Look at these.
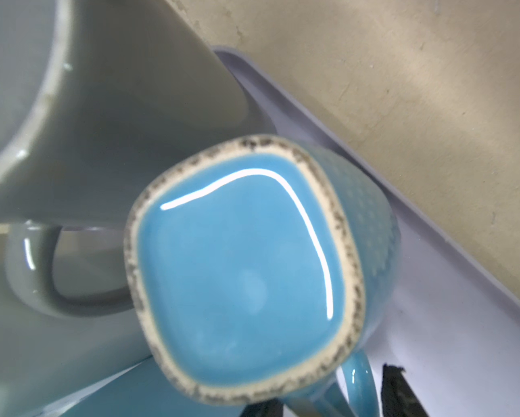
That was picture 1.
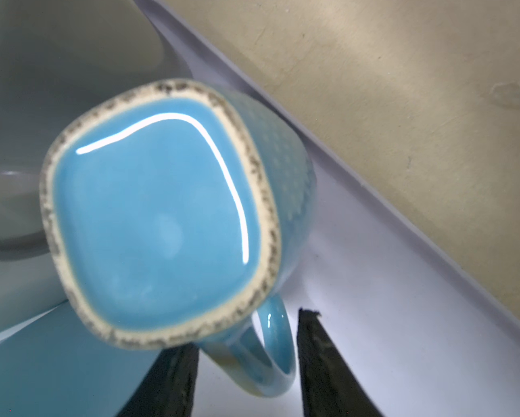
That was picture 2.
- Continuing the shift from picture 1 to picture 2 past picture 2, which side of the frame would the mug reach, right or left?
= left
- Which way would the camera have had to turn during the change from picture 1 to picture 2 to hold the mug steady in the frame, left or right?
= left
